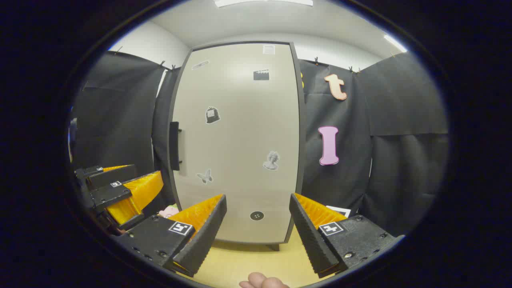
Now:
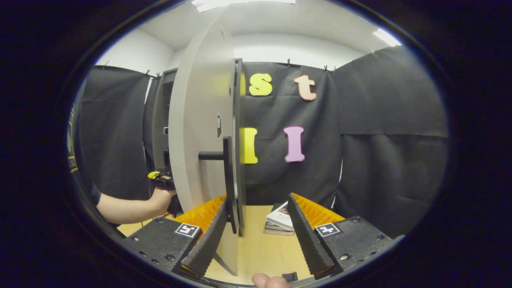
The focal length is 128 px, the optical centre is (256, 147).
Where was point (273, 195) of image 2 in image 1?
hidden
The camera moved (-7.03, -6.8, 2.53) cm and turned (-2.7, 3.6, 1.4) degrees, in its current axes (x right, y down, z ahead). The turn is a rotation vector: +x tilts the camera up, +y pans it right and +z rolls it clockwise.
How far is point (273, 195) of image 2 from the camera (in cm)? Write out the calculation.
Same point in image 1: hidden, so can't triangulate
Estimated depth: about 82.0 cm
